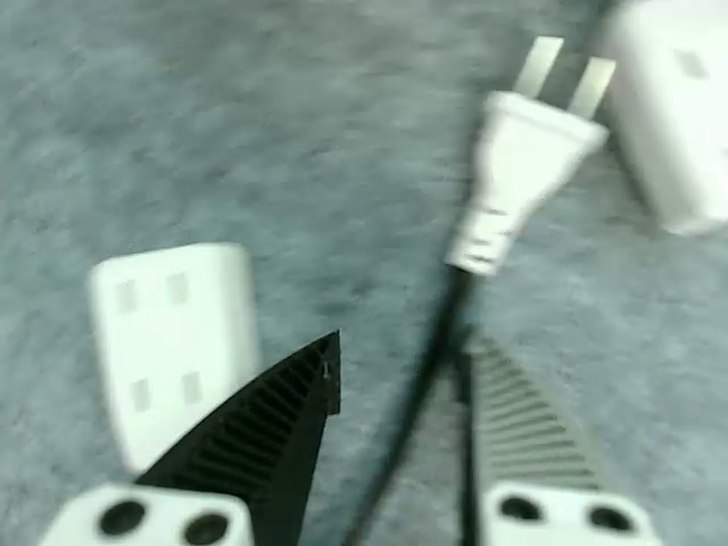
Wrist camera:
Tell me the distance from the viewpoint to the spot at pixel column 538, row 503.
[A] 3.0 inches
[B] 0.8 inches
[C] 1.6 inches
A

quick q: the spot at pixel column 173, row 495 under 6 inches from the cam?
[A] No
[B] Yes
B

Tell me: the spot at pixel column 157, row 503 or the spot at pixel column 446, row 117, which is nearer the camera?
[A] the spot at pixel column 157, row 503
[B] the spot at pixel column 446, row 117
A

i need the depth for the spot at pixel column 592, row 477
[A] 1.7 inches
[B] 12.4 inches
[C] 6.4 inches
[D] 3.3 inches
D

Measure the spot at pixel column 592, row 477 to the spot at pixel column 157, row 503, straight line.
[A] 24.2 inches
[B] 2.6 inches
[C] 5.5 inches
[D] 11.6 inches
B

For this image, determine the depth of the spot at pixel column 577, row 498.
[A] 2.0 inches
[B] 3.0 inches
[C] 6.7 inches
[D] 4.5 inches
B

